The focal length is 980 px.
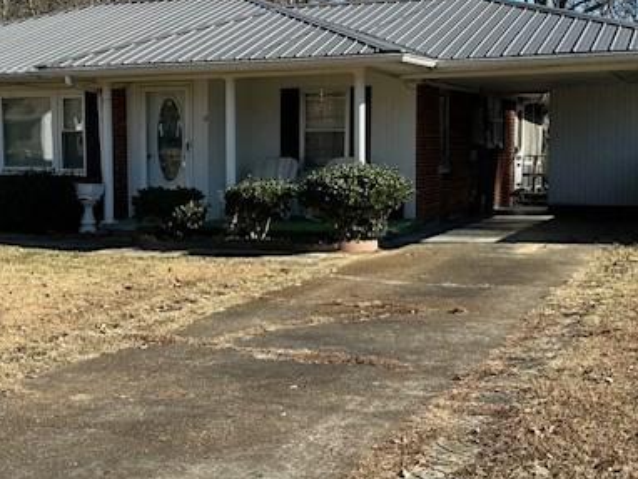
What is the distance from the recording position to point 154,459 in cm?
447

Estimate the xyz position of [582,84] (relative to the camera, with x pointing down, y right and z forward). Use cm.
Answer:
(-271, 458, 1733)

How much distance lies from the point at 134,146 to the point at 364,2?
5.35m

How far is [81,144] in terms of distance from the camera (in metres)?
15.3

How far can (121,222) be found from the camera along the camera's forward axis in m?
14.6

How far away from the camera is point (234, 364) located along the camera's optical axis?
630cm

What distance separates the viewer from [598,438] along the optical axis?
4681 mm

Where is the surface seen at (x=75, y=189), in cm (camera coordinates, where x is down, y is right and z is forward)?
(-73, -356, 1423)

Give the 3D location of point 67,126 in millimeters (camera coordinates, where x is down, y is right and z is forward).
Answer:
(-1804, -3995, 15382)

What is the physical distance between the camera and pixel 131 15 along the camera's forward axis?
18.1 metres

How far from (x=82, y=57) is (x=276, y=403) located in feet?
32.2

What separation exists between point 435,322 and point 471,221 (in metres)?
8.85

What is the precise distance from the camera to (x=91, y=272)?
10.4m

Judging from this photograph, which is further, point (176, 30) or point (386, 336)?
point (176, 30)

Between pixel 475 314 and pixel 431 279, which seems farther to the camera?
pixel 431 279

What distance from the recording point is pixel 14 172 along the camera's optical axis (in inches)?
609

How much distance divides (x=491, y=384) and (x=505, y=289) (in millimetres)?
3678

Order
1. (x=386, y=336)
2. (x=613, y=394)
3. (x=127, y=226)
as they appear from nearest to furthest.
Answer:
(x=613, y=394)
(x=386, y=336)
(x=127, y=226)

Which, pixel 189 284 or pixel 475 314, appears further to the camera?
pixel 189 284

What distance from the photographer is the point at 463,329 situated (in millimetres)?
7439

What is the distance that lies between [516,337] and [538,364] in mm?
869

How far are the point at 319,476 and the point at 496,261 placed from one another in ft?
24.5

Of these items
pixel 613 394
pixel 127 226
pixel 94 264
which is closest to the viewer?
pixel 613 394
